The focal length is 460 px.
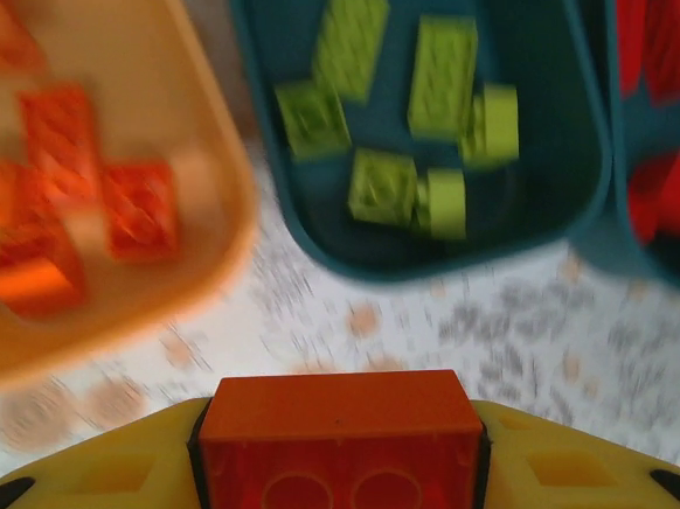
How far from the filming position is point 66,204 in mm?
230

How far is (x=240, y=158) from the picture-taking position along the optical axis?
0.194 m

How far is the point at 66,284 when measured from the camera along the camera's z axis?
8.48 inches

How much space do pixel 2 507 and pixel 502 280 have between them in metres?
0.265

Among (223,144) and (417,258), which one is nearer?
(223,144)

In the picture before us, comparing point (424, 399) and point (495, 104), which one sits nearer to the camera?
point (424, 399)

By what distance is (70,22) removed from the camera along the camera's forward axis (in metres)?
0.247

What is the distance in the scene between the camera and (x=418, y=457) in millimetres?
73

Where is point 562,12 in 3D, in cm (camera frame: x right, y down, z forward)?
(11.0, -12.0, 22.7)

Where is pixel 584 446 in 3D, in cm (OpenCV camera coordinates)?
(3.7, 2.9, 6.9)

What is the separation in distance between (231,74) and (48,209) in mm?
124

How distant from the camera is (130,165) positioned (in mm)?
226

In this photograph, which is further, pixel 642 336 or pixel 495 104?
pixel 642 336

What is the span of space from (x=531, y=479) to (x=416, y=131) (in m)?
0.227

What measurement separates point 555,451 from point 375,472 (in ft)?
0.092

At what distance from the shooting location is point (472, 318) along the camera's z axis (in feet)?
0.898

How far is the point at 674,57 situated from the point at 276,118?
24.5 cm

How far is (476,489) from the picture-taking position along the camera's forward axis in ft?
0.219

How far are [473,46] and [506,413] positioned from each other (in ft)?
0.780

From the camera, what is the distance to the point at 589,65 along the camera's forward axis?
222mm

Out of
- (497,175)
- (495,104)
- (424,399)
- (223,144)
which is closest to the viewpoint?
(424,399)

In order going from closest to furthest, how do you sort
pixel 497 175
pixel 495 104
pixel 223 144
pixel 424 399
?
pixel 424 399
pixel 223 144
pixel 495 104
pixel 497 175

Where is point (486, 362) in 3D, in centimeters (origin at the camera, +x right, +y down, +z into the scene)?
(8.8, 6.5, 27.3)
